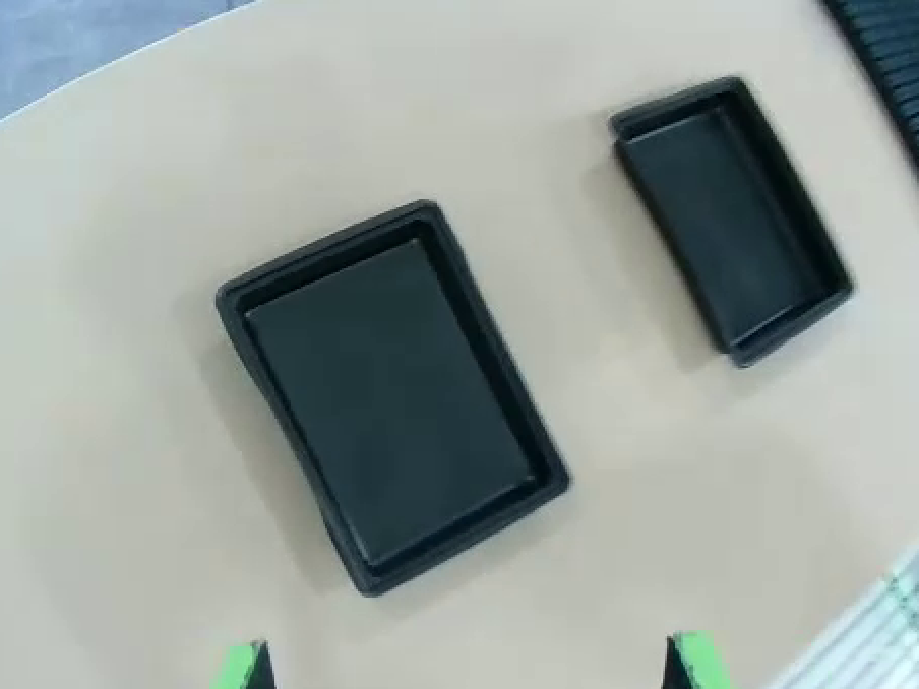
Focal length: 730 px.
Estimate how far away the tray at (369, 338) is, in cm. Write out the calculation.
Actual size ≈ 19.0 cm
Edges: (319, 242), (471, 546)
Size in the image = √((471 − 319)² + (546 − 242)²) = 340 px
Distance from the camera = focal length × actual size / size in the image = 730 × 19.0 / 340 = 40.8 cm
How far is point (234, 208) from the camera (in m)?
0.41
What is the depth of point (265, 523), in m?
0.40
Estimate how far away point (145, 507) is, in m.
0.39
